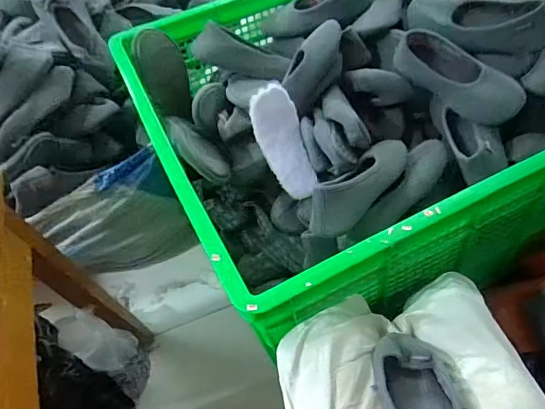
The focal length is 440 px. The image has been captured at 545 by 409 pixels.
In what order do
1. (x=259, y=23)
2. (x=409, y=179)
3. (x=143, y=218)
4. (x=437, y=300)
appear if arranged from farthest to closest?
(x=143, y=218) > (x=259, y=23) > (x=409, y=179) > (x=437, y=300)

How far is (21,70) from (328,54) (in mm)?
626

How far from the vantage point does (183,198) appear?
64.4 cm

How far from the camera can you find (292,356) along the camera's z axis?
0.56m

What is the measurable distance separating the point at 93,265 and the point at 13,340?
634mm

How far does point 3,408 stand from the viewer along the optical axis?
46.9cm

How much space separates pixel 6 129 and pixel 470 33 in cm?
93.7

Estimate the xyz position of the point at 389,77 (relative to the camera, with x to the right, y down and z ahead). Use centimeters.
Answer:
(22.0, -23.3, 82.4)

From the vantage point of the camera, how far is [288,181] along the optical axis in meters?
0.80

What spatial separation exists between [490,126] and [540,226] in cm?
22.2

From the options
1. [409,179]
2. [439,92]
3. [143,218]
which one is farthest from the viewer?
[143,218]

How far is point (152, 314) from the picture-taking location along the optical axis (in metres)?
1.15

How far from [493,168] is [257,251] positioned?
1.461 ft

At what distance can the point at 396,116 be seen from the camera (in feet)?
2.85

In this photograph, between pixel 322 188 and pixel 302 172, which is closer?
pixel 322 188

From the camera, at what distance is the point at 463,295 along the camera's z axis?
0.58 metres

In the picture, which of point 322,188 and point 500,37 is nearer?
point 322,188

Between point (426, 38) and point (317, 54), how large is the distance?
0.20 metres

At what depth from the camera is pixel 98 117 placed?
1.09 metres

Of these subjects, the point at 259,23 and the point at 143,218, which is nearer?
the point at 259,23

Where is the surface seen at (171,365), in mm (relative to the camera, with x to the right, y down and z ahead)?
(-235, 384, 1042)

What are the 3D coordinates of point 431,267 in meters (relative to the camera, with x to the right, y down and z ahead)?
(0.272, 0.107, 0.709)

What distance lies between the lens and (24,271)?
66.5 centimetres
